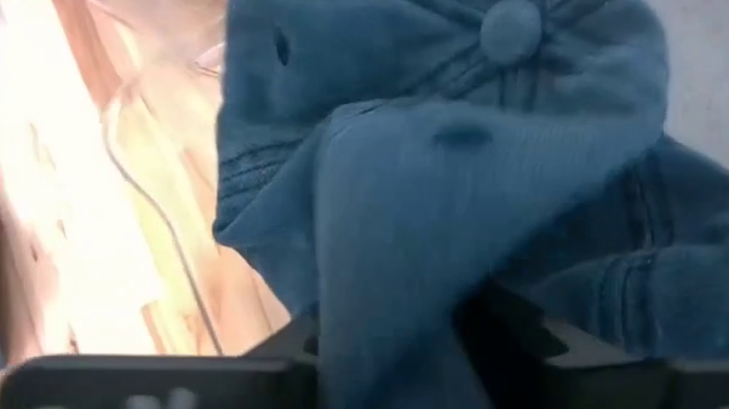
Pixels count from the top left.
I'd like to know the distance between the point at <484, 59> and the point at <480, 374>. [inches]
3.1 inches

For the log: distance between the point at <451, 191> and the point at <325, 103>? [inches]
2.3 inches

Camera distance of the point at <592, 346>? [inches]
2.4 inches

